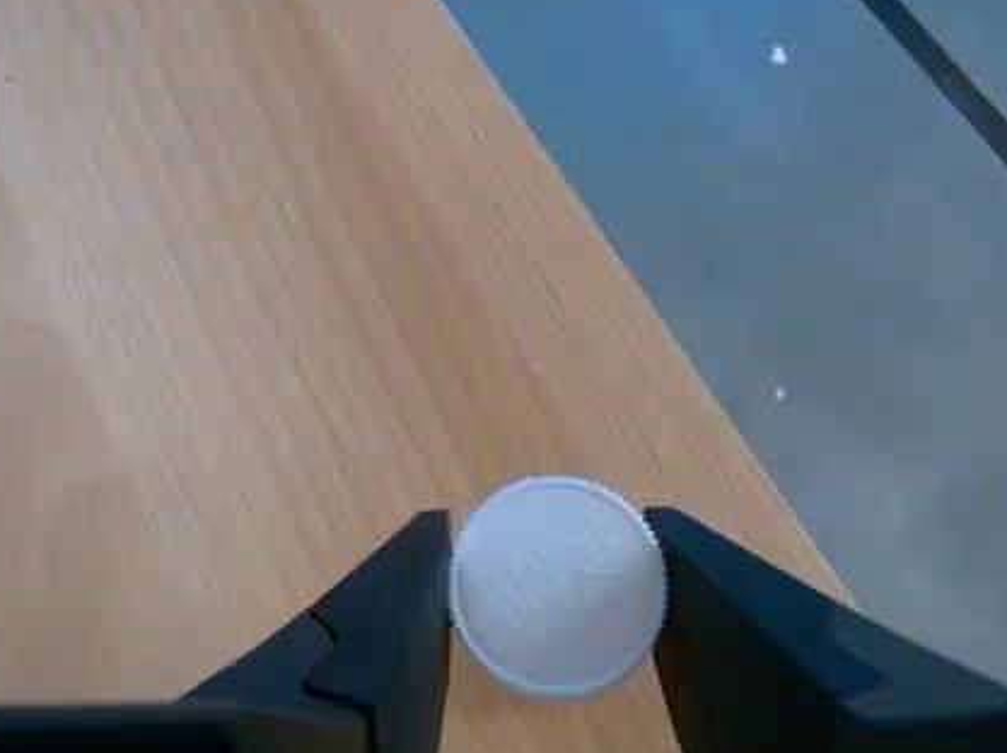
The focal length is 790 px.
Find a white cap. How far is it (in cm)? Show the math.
Pixel: (556, 585)
Edge pixels: (559, 476), (559, 698)
Size in the image = 698 - 476 = 222 px
Real size: about 2.6 cm
Depth = focal length * real size / size in the image = 790 * 2.6 / 222 = 9.3 cm
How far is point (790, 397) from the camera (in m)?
1.29
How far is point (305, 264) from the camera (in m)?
0.17
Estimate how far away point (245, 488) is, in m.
0.15
